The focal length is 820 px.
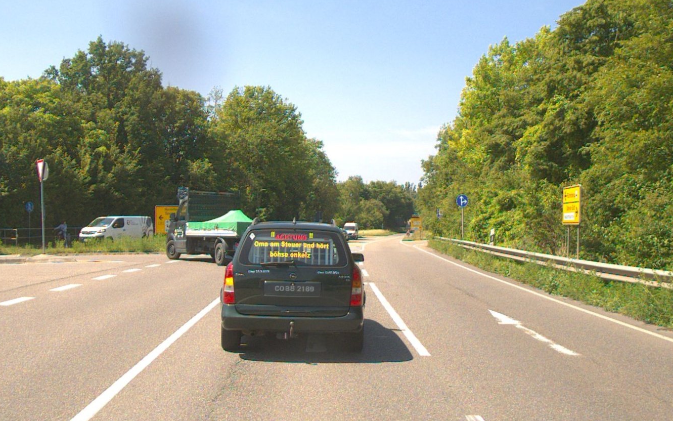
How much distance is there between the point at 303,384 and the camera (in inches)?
304

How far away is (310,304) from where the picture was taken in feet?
28.5

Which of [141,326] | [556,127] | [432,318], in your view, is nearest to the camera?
[141,326]

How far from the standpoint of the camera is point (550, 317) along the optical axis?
44.1 ft

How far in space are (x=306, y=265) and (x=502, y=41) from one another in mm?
47323

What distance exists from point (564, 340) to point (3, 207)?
45.6 meters

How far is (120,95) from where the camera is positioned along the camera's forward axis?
6990 centimetres

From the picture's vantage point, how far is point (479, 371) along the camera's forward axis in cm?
832

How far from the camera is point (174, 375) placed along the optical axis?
784 cm

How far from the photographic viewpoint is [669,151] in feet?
63.8

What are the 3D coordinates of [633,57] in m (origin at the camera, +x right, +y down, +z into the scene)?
(8.05, -3.94, 22.31)

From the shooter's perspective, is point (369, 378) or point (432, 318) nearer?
point (369, 378)

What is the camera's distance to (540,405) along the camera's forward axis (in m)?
6.84

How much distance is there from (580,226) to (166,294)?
15021mm

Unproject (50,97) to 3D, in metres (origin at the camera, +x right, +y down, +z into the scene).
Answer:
(-20.24, -7.61, 57.29)

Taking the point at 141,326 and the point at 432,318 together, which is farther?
the point at 432,318

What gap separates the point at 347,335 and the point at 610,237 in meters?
15.1

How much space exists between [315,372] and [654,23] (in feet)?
53.6

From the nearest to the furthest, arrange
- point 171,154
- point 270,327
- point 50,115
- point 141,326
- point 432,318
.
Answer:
1. point 270,327
2. point 141,326
3. point 432,318
4. point 50,115
5. point 171,154

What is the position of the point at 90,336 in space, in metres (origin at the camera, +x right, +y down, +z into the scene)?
(-3.07, 1.50, 10.13)

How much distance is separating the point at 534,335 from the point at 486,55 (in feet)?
145

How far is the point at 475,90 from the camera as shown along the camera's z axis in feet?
160

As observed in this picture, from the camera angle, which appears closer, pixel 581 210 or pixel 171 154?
pixel 581 210
